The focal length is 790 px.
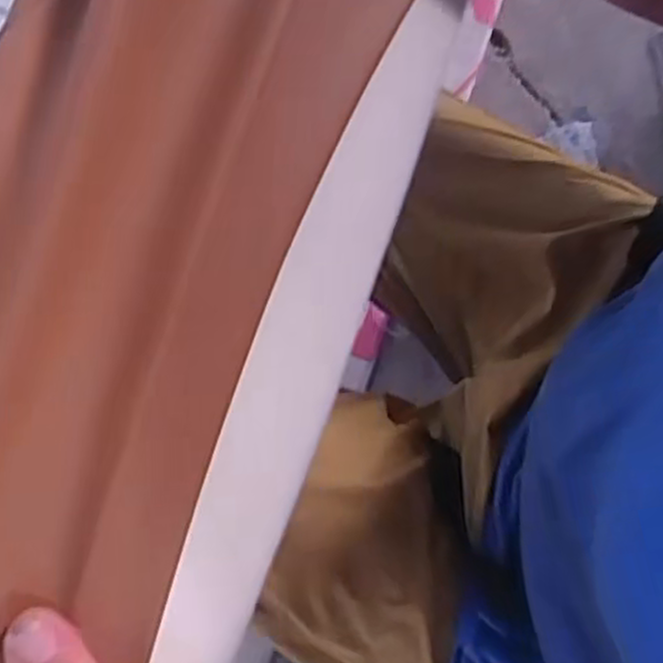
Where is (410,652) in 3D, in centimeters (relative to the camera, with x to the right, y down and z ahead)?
(4.6, 18.4, 45.3)

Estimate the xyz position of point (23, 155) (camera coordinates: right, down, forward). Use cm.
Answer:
(-9.9, -5.7, 25.4)

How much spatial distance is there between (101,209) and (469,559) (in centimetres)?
30.1

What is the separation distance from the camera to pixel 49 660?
0.822ft

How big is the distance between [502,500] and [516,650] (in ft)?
0.27

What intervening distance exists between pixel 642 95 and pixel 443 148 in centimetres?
52.4

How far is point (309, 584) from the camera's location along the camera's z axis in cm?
44.2

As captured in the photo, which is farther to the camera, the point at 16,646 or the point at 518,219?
the point at 518,219

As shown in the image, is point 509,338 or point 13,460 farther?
point 509,338

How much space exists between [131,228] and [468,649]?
0.31m

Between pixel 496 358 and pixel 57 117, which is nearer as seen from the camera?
pixel 57 117

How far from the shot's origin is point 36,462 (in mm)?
274

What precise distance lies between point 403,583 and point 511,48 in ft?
2.37

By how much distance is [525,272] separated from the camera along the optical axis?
0.51 metres

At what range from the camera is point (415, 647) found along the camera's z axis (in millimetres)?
452

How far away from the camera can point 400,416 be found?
551mm

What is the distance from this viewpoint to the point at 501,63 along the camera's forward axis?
0.95 meters

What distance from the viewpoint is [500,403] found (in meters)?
0.50

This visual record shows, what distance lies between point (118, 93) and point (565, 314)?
0.32 m

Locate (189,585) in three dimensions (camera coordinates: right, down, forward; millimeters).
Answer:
(-57, 102, 317)

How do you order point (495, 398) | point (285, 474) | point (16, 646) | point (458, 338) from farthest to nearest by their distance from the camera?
point (458, 338) > point (495, 398) > point (285, 474) > point (16, 646)

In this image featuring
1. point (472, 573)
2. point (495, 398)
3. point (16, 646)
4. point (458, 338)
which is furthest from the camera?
point (458, 338)

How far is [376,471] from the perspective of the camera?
0.48m
